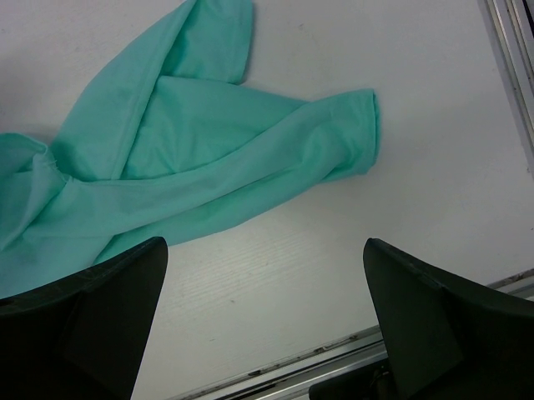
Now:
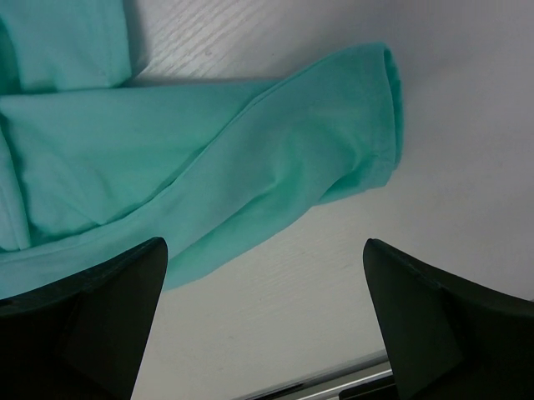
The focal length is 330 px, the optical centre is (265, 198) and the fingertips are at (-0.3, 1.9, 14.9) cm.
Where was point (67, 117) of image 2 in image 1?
[195, 93]
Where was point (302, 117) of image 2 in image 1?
[324, 124]
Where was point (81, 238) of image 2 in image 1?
[156, 181]
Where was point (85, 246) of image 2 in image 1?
[158, 186]
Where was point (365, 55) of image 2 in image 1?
[363, 95]
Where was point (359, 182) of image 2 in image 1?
[351, 168]
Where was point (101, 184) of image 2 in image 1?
[190, 143]
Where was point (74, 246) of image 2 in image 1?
[150, 184]
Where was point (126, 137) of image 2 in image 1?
[221, 114]
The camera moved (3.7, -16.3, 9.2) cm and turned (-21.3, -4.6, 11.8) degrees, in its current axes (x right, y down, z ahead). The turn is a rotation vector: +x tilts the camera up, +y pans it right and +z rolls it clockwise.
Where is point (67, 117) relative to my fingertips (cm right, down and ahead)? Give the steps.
Match in image 1: (195, 93)
Lens distortion: small
Corrected for the turn = (195, 93) rotated by (21.3, 4.6, -11.8) degrees = (173, -45)
Shift in y = -45 - 117 = -162 px
Pixels from centre = -45 - 198 = -243 px
Depth = (focal length · move down - pixels from centre · move ahead) / shift = (330 · (-16.3) - (-243) · 9.2) / (-162) = (-5379 - (-2235.6)) / (-162) = -3143.4 / (-162) = 19.4 cm
Right of the camera ≈ -11.8 cm
Down from the camera ≈ -4.9 cm
From the fingertips = (right, down, depth) - fingertips = (-11.8, -4.9, 19.4) - (-0.3, 1.9, 14.9) = (-11.5, -6.8, 4.5) cm
Between the fingers? no
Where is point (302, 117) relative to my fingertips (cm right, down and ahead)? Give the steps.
Match in image 1: (324, 124)
Lens distortion: small
Corrected for the turn = (324, 124) rotated by (21.3, 4.6, -11.8) degrees = (331, -43)
Shift in y = -43 - 117 = -160 px
Pixels from centre = -43 - 198 = -241 px
Depth = (focal length · move down - pixels from centre · move ahead) / shift = (330 · (-16.3) - (-241) · 9.2) / (-160) = (-5379 - (-2217.2)) / (-160) = -3161.8 / (-160) = 19.8 cm
Right of the camera = (x - centre x) · depth / focal length = (302 - 265) · 19.8 / 330 = 2.2 cm
Down from the camera = (y - centre y) · depth / focal length = (117 - 198) · 19.8 / 330 = -4.9 cm
From the fingertips = (right, down, depth) - fingertips = (2.2, -4.9, 19.8) - (-0.3, 1.9, 14.9) = (2.5, -6.8, 4.9) cm
Between the fingers? no
